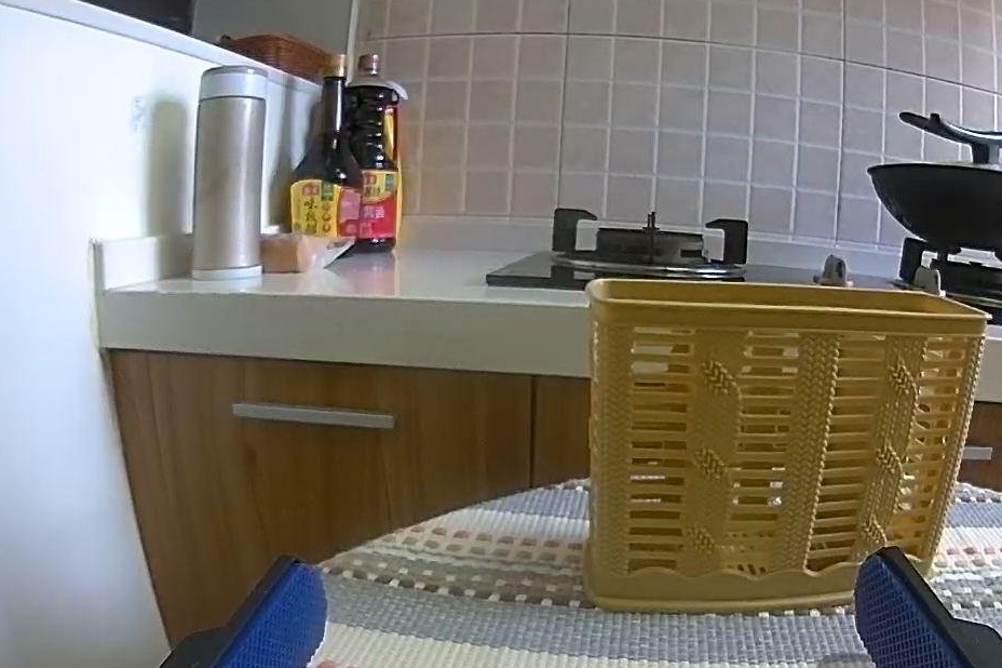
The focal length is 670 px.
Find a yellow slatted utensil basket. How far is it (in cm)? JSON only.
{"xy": [781, 443], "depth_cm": 27.3}
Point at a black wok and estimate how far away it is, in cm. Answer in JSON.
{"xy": [986, 200], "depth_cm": 62.5}
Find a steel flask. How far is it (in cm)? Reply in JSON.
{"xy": [229, 173], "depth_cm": 52.3}
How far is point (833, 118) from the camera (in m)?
0.96
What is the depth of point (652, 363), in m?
0.27
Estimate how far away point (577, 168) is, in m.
1.00
